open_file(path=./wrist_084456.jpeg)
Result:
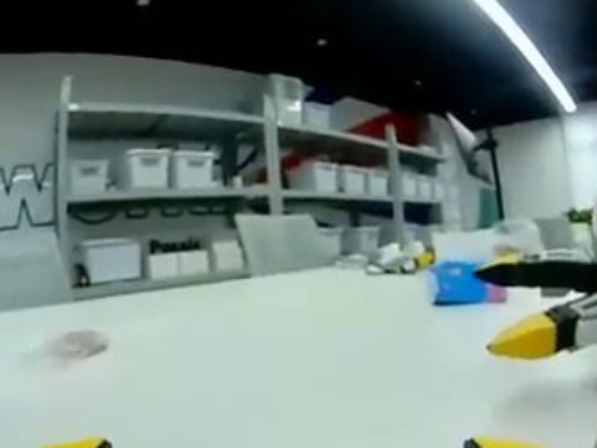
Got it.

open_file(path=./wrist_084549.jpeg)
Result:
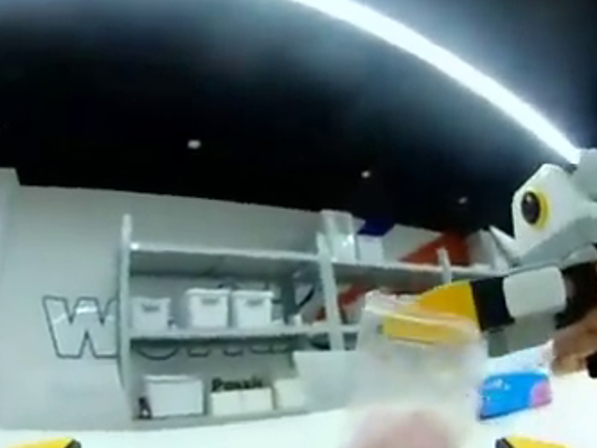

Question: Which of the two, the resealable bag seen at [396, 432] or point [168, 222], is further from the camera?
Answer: point [168, 222]

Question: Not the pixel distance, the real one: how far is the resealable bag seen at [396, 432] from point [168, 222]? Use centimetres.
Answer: 339 cm

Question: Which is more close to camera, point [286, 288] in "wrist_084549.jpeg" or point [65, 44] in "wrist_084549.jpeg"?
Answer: point [65, 44] in "wrist_084549.jpeg"

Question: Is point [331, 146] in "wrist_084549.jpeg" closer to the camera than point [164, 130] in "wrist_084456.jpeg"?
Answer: no

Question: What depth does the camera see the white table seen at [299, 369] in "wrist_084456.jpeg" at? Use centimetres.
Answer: 35 cm

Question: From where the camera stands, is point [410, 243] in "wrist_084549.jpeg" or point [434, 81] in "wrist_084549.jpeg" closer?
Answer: point [434, 81] in "wrist_084549.jpeg"

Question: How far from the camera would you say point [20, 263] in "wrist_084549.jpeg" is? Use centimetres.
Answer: 240 cm

